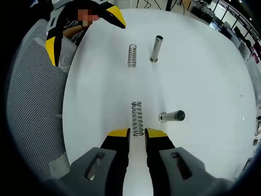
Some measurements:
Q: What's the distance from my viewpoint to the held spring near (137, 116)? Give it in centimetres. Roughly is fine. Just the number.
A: 13
